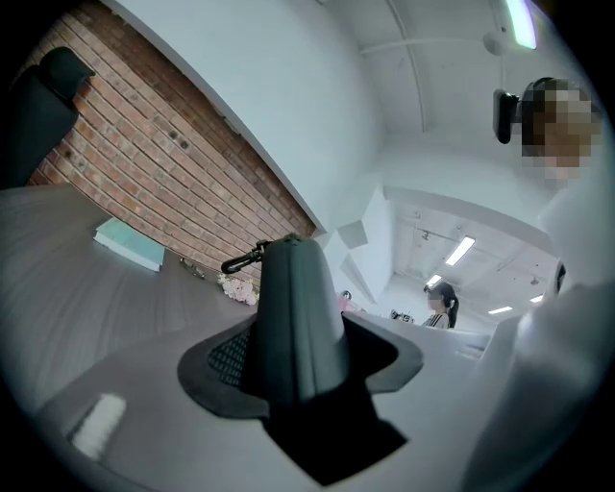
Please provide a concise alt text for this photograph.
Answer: A fisheye view shows a dark object standing on a grey tabletop in a bright room with a brick wall and people nearby.
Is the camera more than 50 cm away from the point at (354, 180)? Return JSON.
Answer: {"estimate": true}
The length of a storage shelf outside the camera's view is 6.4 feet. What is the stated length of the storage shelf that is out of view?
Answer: The storage shelf is stated to be 6.4 feet long.
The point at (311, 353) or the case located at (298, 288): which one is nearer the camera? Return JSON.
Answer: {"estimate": "point at (311, 353)"}
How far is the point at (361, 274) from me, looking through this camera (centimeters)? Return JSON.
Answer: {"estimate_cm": 218.6}
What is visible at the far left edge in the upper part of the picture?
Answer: It is part of a black chair.
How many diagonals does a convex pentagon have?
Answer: A convex pentagon has five diagonals.
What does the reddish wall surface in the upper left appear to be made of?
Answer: Bricks with mortar joints.
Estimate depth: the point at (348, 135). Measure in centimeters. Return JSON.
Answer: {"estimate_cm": 100.9}
